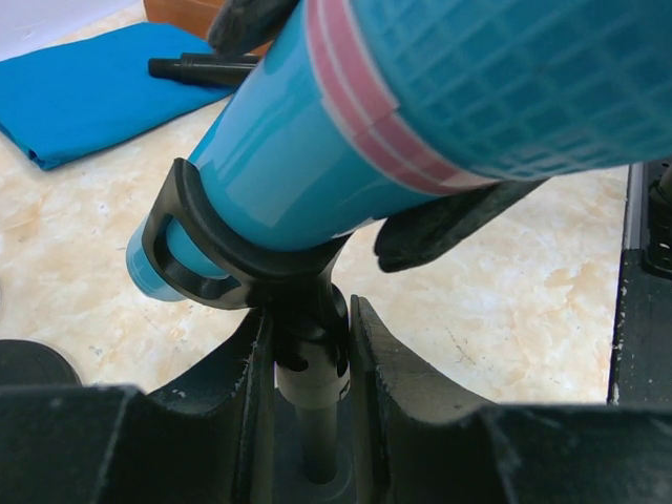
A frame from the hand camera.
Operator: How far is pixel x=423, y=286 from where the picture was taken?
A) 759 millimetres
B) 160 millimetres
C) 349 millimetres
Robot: C)
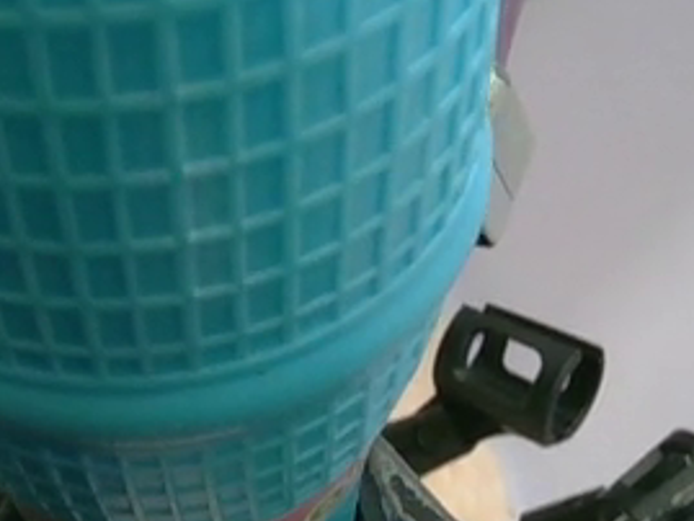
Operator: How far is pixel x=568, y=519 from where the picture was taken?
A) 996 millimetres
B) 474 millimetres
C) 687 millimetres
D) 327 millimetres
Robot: B)
